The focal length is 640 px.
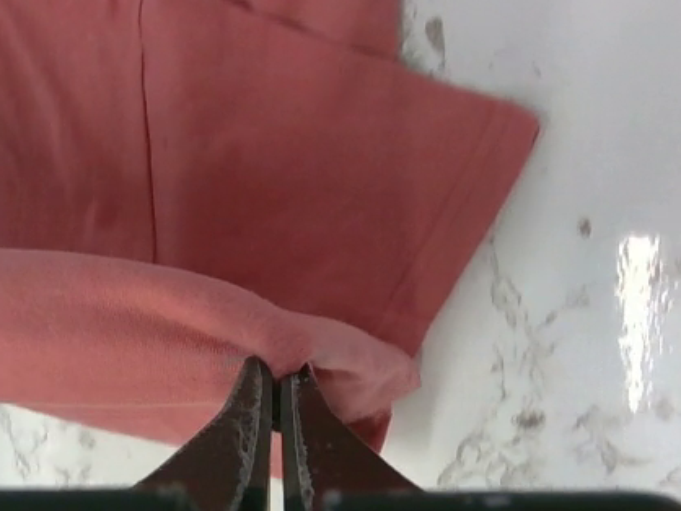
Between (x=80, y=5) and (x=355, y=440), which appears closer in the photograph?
(x=355, y=440)

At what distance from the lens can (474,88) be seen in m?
0.258

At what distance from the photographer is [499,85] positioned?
255 mm

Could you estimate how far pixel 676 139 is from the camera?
9.44 inches

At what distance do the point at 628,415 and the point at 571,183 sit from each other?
0.096m

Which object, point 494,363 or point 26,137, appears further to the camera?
point 26,137

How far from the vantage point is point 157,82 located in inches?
10.92

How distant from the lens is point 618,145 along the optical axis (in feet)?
0.807

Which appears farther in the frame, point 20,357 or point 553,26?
point 553,26

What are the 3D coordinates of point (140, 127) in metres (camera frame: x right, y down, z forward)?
(-0.090, -0.058, 0.284)

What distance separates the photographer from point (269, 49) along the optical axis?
10.33 inches

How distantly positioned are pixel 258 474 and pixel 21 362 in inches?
4.61

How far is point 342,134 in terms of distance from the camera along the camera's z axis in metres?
0.269

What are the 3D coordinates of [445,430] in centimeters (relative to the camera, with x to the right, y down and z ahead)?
(4.7, 7.8, 28.6)

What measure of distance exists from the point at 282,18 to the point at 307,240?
0.092 meters

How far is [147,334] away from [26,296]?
38 millimetres

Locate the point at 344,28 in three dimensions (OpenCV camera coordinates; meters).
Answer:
(0.001, -0.089, 0.256)

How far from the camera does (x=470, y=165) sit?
0.847 feet

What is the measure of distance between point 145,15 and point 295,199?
102 millimetres

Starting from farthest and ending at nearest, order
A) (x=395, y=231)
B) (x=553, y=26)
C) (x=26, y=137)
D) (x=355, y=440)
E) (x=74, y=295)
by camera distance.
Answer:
(x=26, y=137), (x=395, y=231), (x=553, y=26), (x=74, y=295), (x=355, y=440)

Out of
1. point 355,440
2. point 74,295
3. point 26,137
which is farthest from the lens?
point 26,137

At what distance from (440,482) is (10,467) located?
10.82 inches

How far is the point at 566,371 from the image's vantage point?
0.870 feet
